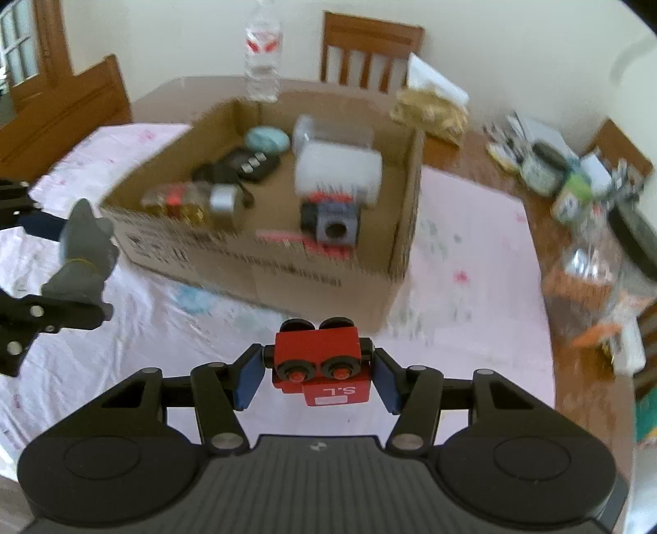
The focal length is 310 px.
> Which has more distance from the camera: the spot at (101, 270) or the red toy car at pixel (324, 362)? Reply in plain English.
The spot at (101, 270), it's more distant.
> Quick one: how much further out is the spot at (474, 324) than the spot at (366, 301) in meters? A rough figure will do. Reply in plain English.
Depth difference is 0.05 meters.
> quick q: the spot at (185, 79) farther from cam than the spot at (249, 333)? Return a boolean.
true
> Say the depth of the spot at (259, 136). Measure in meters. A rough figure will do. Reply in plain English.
Roughly 0.34 meters.
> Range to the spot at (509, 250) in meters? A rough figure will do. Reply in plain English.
The spot at (509, 250) sits about 0.31 meters away.
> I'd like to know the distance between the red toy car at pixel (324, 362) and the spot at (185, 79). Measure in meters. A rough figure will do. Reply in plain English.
0.81 meters
